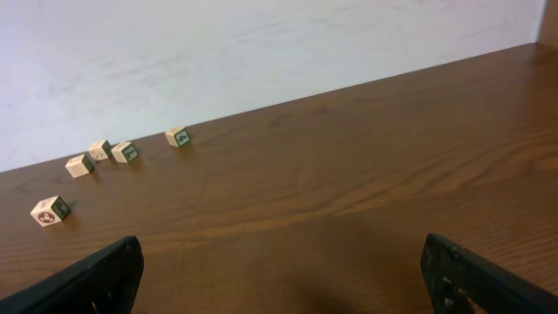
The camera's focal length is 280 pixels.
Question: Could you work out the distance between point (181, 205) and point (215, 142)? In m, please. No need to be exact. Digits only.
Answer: 0.16

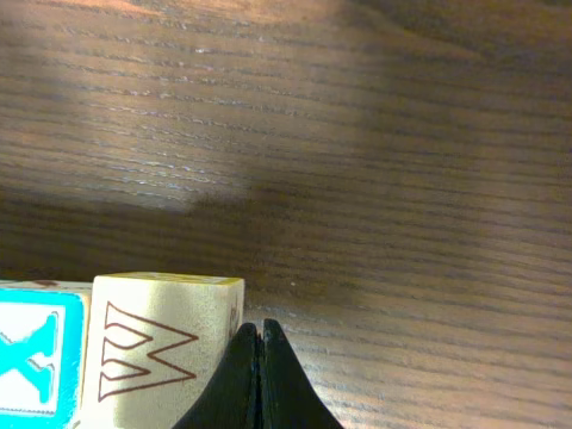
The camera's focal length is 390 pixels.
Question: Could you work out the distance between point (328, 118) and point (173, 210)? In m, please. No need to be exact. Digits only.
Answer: 0.06

